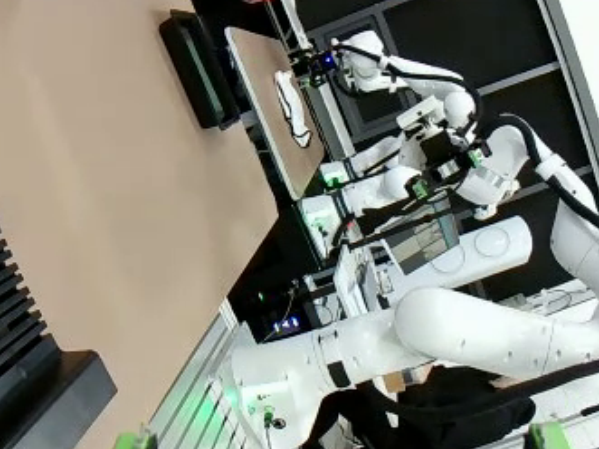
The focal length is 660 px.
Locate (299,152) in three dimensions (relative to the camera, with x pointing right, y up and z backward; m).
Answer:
(-0.002, 0.265, -2.423)

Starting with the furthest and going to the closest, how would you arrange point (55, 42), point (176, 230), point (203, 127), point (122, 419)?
point (203, 127) → point (176, 230) → point (55, 42) → point (122, 419)

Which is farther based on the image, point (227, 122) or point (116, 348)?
point (227, 122)

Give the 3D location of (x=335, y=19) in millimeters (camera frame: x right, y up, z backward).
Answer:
(266, 1605, -4952)

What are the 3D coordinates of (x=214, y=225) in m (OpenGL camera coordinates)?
(-0.107, -0.001, -0.822)

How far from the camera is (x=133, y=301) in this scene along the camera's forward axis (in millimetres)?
543

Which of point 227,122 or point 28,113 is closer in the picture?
point 28,113

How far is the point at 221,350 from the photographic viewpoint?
1.064 metres

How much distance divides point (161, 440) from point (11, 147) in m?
0.469

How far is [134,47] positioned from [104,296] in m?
0.385

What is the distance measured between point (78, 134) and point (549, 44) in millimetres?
4920

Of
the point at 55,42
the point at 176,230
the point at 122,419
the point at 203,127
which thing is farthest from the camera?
the point at 203,127

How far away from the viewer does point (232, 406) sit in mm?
1004

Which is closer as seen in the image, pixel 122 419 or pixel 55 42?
pixel 122 419

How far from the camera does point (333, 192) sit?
2.276 metres

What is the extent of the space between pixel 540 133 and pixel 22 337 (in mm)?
5144

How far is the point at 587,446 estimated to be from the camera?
3.573 meters

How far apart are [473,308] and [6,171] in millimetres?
756

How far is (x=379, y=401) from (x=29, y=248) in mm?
1931

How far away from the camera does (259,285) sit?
211.1 centimetres

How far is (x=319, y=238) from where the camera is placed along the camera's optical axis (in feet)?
7.221

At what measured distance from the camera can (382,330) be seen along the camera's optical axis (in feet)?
3.367

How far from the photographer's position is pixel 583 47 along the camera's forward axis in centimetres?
449.2
